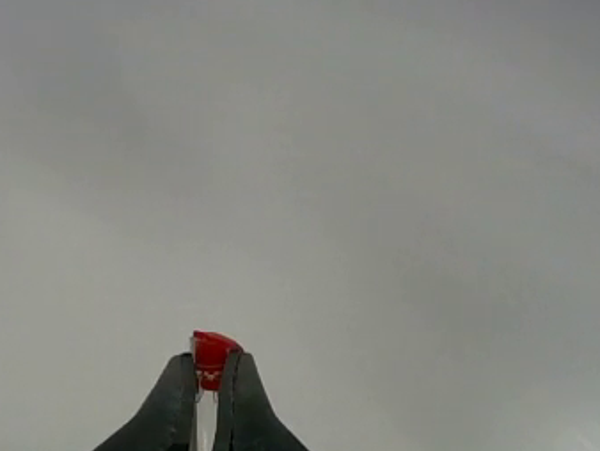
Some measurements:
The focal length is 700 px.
(1) depth of point [16, 235]
I need it in cm.
Solution: Approximately 44.2 cm.
(2) How far is point [309, 276] away from point [153, 171] in cm?
Solution: roughly 12.7 cm
(3) Point [153, 171] — depth in cm?
Solution: 44.5 cm from the camera.
(4) How far off is point [190, 228] from whoever took this picture in cm?
Solution: It's roughly 42.1 cm from the lens.
(5) From point [292, 235], how far is point [119, 174] in cm?
Solution: approx 12.5 cm
(6) What is the Euclidean distance between point [16, 235] and point [277, 86] in cm?
Solution: Roughly 19.4 cm in a straight line.
(7) How far does point [292, 235] lie from the point of view of this shot in cm?
Solution: I'd say 40.7 cm.
